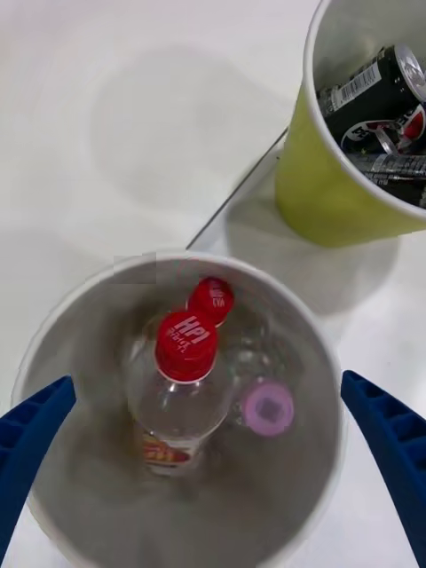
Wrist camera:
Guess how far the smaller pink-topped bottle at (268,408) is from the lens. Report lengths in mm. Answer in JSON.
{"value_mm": 188}
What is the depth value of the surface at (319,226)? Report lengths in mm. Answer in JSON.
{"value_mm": 351}
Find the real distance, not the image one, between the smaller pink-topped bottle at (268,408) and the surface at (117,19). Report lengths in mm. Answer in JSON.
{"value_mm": 513}
